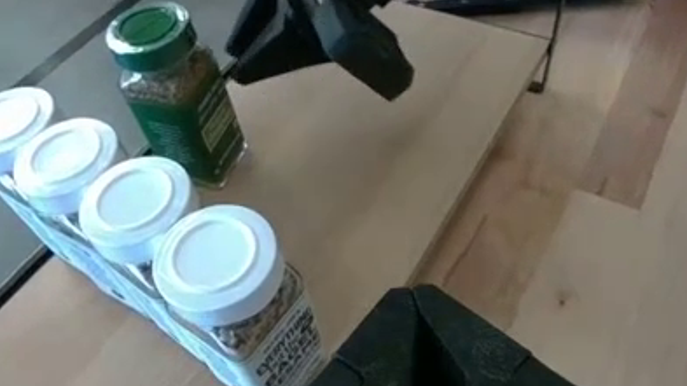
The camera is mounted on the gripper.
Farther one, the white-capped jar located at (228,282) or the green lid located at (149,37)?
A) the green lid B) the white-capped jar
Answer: A
